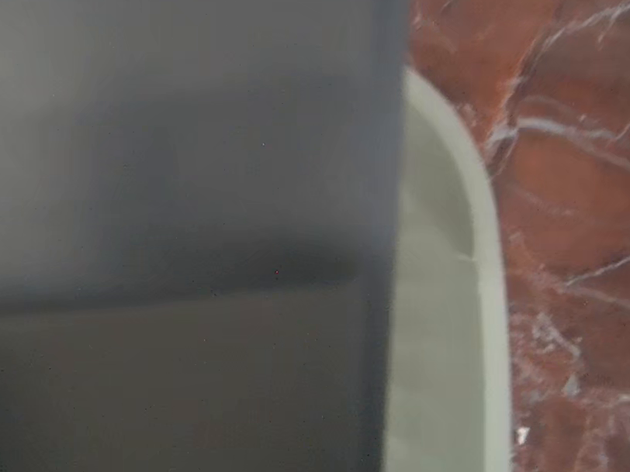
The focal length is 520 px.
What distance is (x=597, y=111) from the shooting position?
0.950 feet

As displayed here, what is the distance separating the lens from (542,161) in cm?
28.0

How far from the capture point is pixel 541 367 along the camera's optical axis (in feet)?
0.911

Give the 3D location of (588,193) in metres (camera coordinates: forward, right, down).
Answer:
(0.287, 0.113, -0.020)

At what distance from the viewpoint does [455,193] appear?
193 mm

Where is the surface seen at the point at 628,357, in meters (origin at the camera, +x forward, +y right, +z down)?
(0.292, 0.126, 0.048)

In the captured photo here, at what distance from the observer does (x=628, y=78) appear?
29.5cm

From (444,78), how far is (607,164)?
81 millimetres

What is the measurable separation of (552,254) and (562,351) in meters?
0.039

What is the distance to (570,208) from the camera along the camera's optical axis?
0.284 m

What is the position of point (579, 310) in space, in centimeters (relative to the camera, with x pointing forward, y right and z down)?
(28.5, 10.7, 2.9)

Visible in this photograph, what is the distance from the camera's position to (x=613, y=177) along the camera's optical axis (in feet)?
0.956

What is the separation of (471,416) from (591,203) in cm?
13.4

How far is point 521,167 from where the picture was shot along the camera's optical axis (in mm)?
276

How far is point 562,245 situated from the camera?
282 mm
